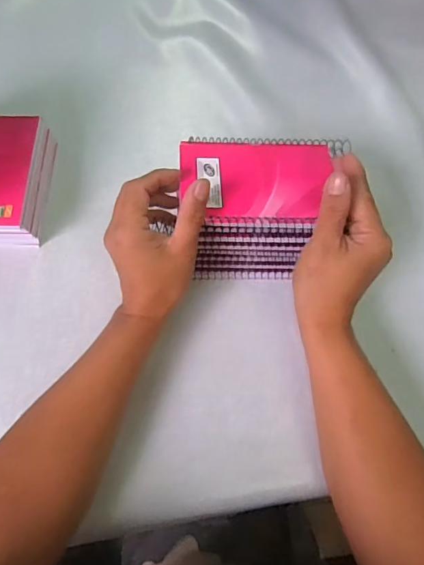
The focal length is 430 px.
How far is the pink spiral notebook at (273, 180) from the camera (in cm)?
36.6
